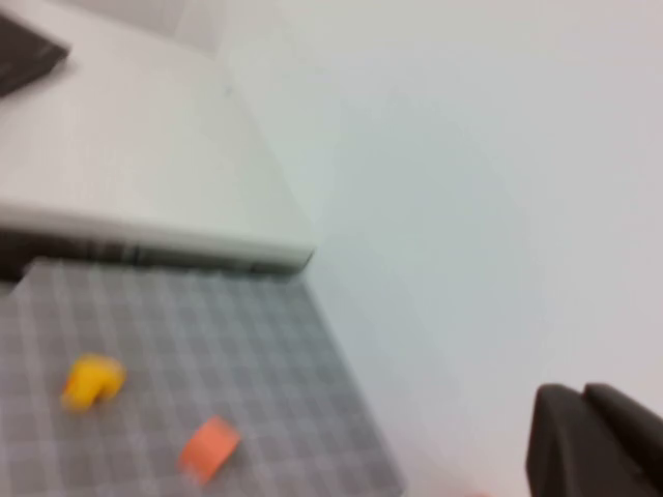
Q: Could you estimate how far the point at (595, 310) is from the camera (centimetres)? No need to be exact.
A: 58 centimetres
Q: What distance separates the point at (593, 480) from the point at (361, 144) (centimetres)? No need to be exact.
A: 81 centimetres
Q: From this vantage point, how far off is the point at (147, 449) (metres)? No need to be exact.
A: 0.61 metres
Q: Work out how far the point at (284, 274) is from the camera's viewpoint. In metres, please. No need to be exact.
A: 0.96 metres
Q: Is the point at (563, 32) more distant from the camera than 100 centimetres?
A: Nope
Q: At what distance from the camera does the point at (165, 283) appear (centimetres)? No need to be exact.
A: 80 centimetres
